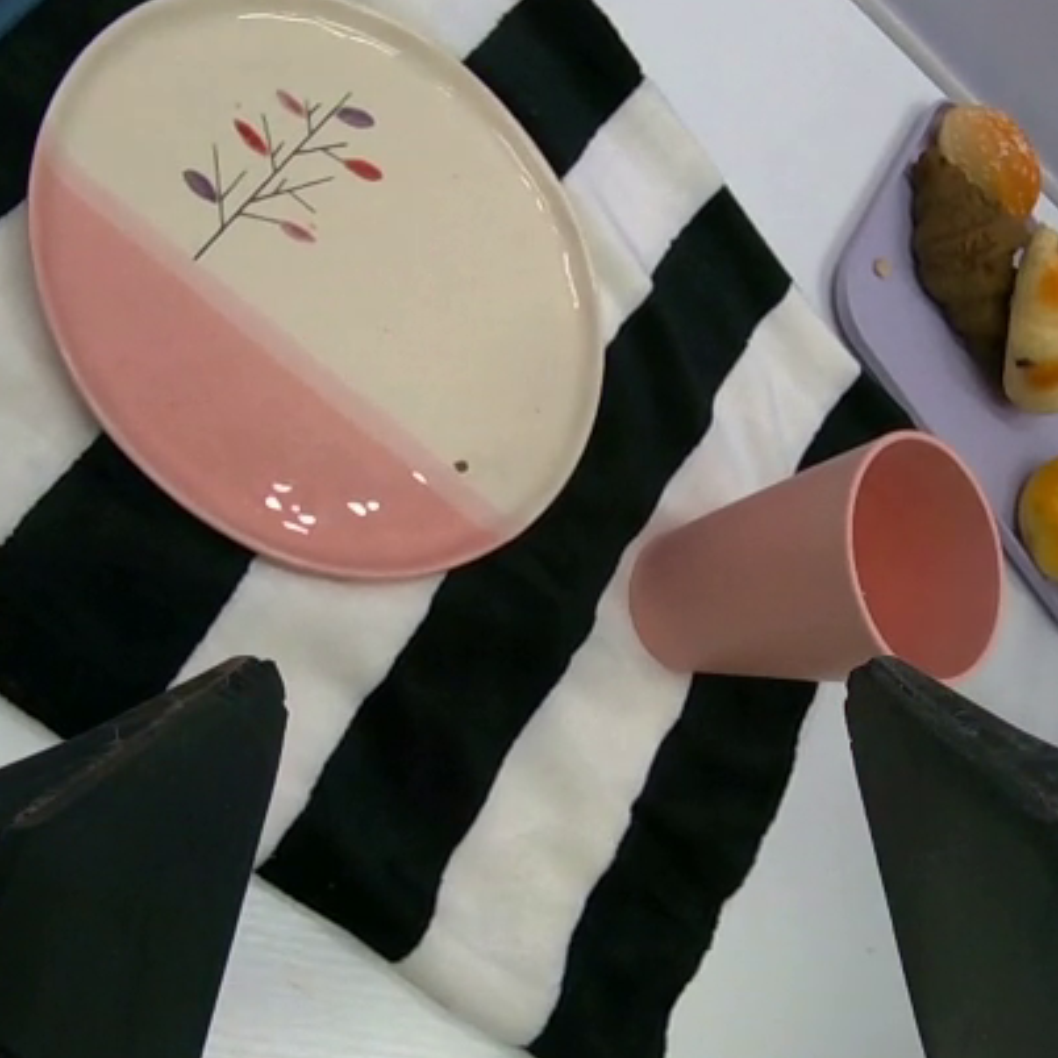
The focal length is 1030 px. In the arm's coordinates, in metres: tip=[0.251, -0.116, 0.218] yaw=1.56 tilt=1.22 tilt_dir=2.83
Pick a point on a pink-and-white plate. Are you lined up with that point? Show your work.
Pink-and-white plate: pixel (314, 275)
Spot straight below the gripper: (166, 739)
Error right in the image ~ 0.033 m
Error up in the image ~ 0.156 m
Image right, in the arm's axes = (cos(yaw), sin(yaw)) = (cos(1.56), sin(1.56)) = (0.011, 1.000)
Image up, in the arm's axes = (-sin(yaw), cos(yaw)) = (-1.000, 0.011)
Move = error right * image right + error up * image up = 0.033 * (0.011, 1.000) + 0.156 * (-1.000, 0.011) = (-0.156, 0.035) m
New position = tip + move = (0.251, -0.116) + (-0.156, 0.035) = (0.095, -0.081) m
Distance to move = sqrt((-0.156)**2 + 0.035**2) = 0.160 m
Lined up (within 0.02 m)? 0.160 >= 0.02, so no
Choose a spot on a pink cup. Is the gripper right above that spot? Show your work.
Pink cup: pixel (875, 511)
Spot straight below the gripper: (166, 739)
Error right in the image ~ 0.226 m
Error up in the image ~ 0.087 m
Image right, in the arm's axes = (cos(yaw), sin(yaw)) = (cos(1.56), sin(1.56)) = (0.011, 1.000)
Image up, in the arm's axes = (-sin(yaw), cos(yaw)) = (-1.000, 0.011)
Move = error right * image right + error up * image up = 0.226 * (0.011, 1.000) + 0.087 * (-1.000, 0.011) = (-0.085, 0.227) m
New position = tip + move = (0.251, -0.116) + (-0.085, 0.227) = (0.166, 0.111) m
Distance to move = sqrt((-0.085)**2 + 0.227**2) = 0.242 m
Lined up (within 0.02 m)? 0.242 >= 0.02, so no
